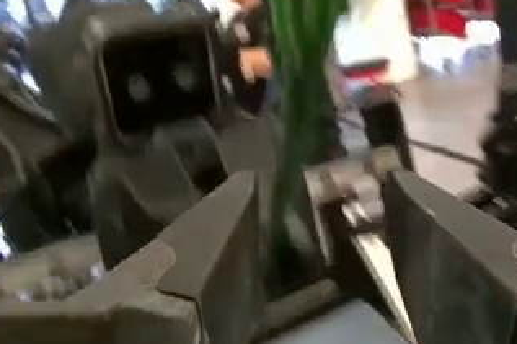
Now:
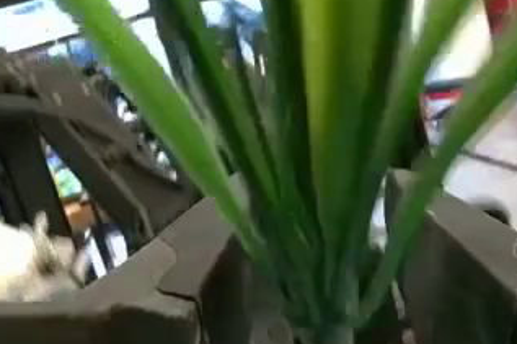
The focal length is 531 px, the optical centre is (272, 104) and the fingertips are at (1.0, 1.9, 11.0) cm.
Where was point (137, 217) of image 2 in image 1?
[10, 161]
